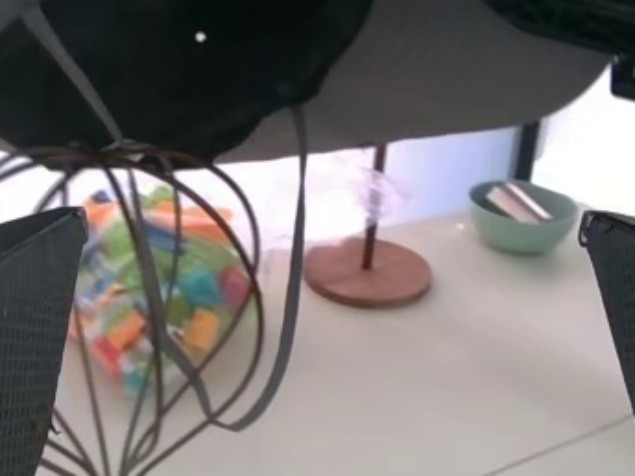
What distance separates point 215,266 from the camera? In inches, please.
Relative to the camera, point 215,266 sits at a depth of 25.5 inches.

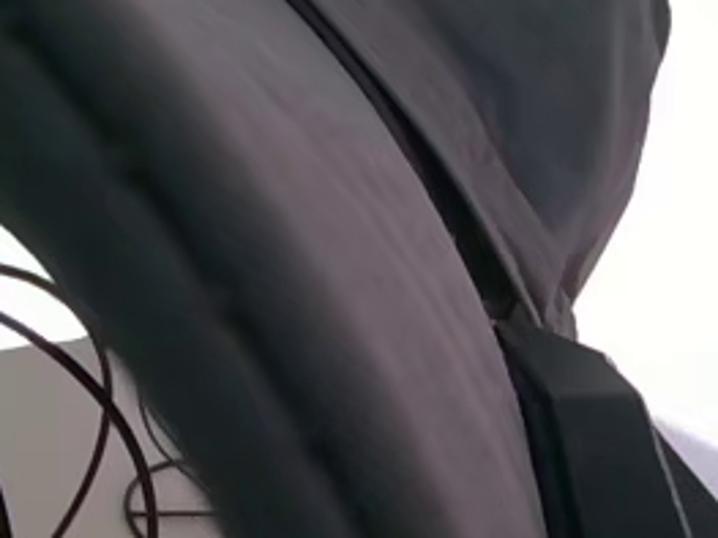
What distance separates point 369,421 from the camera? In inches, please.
Relative to the camera, point 369,421 sits at a depth of 2.5 inches.

